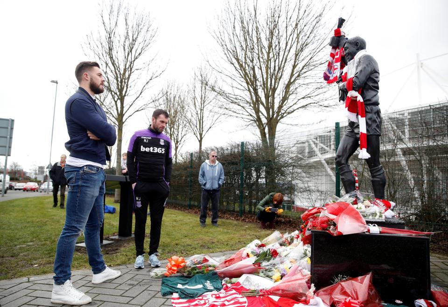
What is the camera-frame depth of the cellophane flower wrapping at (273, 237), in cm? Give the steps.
Opposite edges: (265, 244), (281, 233)
True span across the view ≈ 29.3 cm
Apparent span = √((281 − 265)² + (244 − 233)²) = 19 px
Focal length ≈ 280 px
Distance = focal length × true span / apparent span = 280 × 29.3 / 19 = 431.8 cm
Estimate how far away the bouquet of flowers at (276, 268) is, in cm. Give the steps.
Opposite edges: (262, 265), (293, 265)
True span across the view ≈ 34.0 cm
Apparent span = 293 − 262 = 31 px
Distance = focal length × true span / apparent span = 280 × 34.0 / 31 = 307.1 cm
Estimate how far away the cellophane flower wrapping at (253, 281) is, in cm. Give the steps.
Opposite edges: (238, 279), (272, 285)
True span across the view ≈ 35.5 cm
Apparent span = √((272 − 238)² + (285 − 279)²) = 35 px
Distance = focal length × true span / apparent span = 280 × 35.5 / 35 = 284.0 cm
